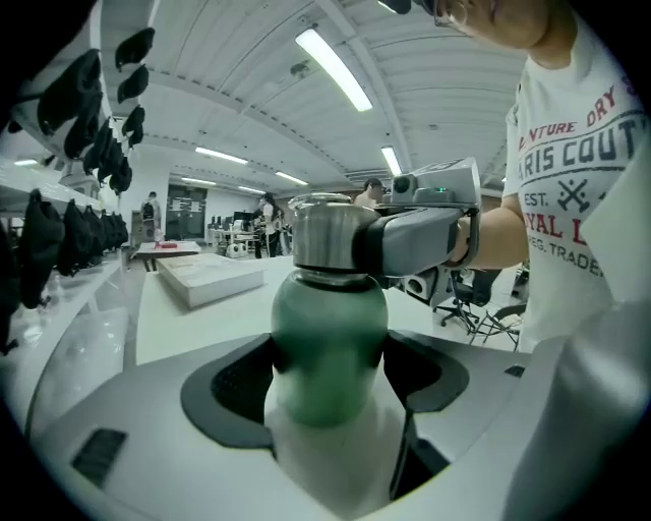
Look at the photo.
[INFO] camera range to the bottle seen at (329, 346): 0.08 meters
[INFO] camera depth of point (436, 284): 0.13 meters
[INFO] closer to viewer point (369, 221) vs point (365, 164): Point (369, 221)
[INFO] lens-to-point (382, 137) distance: 2.42 meters
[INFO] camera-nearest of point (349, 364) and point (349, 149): Point (349, 364)
